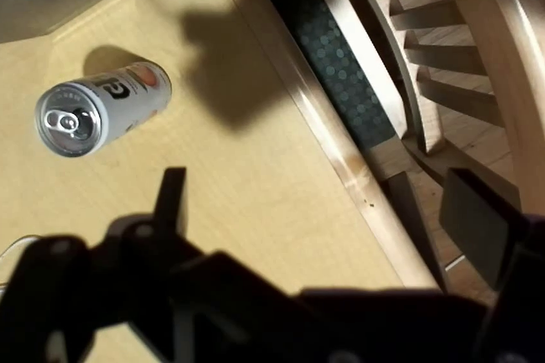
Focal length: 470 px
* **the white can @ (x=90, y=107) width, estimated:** 0.050 m
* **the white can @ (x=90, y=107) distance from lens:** 0.341 m
